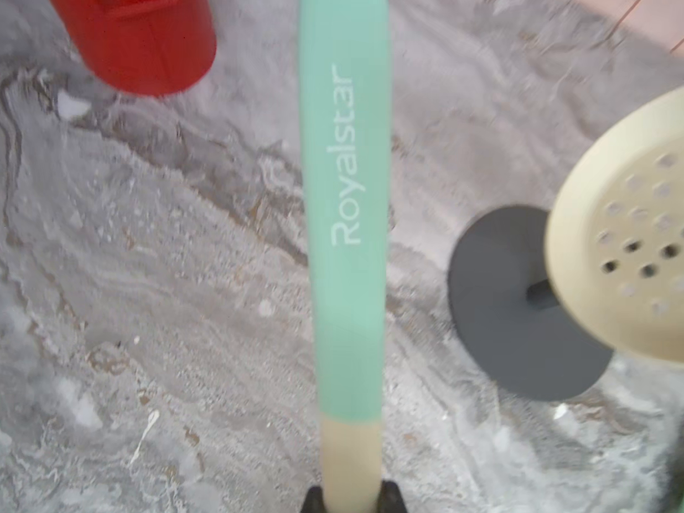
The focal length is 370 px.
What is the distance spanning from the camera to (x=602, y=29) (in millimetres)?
368

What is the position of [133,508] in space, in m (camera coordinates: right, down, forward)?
(-0.112, 0.127, 0.194)

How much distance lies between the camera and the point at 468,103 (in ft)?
1.033

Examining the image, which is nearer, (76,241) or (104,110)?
(76,241)

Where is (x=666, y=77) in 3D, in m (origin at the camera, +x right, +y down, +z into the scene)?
(0.319, -0.163, 0.365)

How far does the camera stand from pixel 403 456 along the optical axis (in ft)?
0.728

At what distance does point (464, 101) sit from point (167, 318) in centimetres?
27.2

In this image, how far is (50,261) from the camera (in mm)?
227

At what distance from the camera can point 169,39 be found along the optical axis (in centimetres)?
24.1

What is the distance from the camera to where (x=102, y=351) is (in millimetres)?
216

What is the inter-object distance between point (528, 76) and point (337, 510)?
369 millimetres

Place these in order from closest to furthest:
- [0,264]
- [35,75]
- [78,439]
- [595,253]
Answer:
[595,253]
[78,439]
[0,264]
[35,75]

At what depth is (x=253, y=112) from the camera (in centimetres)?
27.9

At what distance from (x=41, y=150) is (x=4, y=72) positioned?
56 millimetres

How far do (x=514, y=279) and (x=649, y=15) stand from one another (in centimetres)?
33.2

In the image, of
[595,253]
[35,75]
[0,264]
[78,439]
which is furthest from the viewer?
[35,75]

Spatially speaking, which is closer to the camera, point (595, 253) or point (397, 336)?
point (595, 253)

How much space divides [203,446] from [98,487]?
0.054m

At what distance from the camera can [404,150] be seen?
0.956 ft

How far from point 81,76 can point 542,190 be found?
34.3cm

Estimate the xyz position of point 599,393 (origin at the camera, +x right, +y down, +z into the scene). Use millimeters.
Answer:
(189, 95, 256)

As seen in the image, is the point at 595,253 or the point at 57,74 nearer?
the point at 595,253

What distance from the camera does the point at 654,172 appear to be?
0.154 metres
